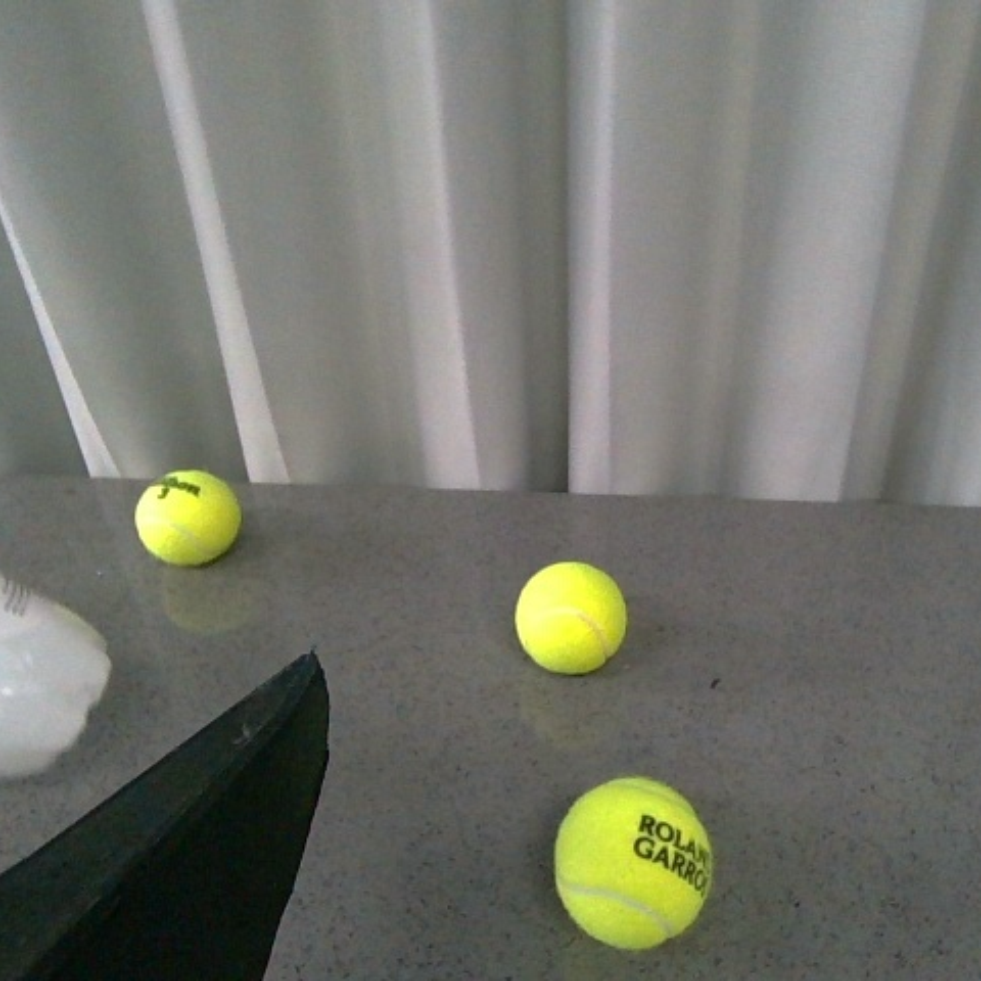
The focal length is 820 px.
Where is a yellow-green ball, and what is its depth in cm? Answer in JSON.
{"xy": [634, 857], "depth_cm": 32.0}
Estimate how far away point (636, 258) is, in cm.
59.6
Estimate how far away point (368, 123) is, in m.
0.57
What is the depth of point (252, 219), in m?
0.59
